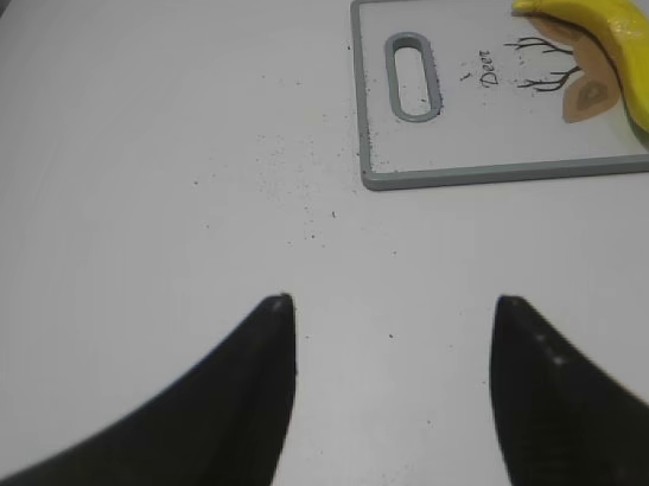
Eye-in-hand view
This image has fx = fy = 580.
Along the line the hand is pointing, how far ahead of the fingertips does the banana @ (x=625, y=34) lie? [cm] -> Still 36.0 centimeters.
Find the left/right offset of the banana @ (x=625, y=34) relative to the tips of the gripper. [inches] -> Approximately 7.1 inches to the right.
